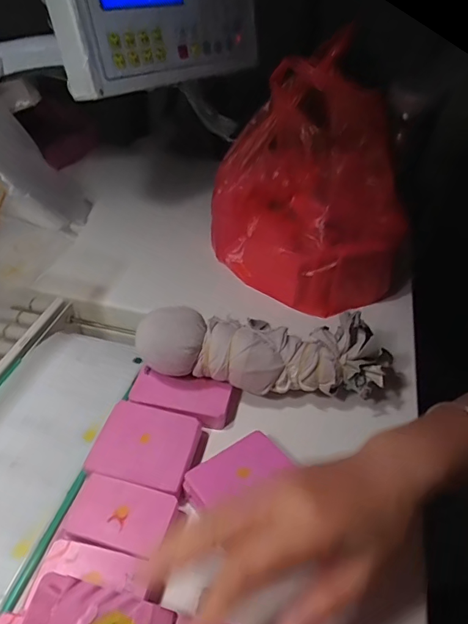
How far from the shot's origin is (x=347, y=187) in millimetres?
495

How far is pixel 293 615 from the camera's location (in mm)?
231

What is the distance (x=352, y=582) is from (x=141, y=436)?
0.197 meters

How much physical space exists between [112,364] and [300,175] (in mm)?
294

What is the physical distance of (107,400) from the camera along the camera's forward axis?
15.86 inches

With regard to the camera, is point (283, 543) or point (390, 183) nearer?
point (283, 543)

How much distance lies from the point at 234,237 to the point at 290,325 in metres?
0.130

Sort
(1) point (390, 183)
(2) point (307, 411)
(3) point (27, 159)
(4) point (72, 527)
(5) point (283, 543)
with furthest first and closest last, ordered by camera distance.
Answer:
(3) point (27, 159) → (1) point (390, 183) → (2) point (307, 411) → (4) point (72, 527) → (5) point (283, 543)

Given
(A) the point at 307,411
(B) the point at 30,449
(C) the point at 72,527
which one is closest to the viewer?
(C) the point at 72,527

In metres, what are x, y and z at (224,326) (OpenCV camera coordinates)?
(-0.008, 0.013, 0.399)

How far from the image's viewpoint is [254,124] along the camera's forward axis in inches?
21.95

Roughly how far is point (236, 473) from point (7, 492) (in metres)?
0.174

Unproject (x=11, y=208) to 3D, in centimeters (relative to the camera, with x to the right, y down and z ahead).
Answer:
(-28.5, -13.3, 57.4)

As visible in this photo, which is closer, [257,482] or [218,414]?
[257,482]

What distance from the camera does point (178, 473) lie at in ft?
1.126

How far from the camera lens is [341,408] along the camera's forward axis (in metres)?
0.421

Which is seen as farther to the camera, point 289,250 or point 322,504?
point 289,250

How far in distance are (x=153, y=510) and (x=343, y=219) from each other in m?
0.333

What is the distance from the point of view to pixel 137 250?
62.6 cm

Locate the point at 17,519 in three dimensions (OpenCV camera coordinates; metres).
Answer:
(-0.157, 0.150, 0.323)

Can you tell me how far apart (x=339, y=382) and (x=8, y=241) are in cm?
43.3

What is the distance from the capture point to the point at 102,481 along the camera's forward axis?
0.338 metres

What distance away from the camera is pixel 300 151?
19.54 inches
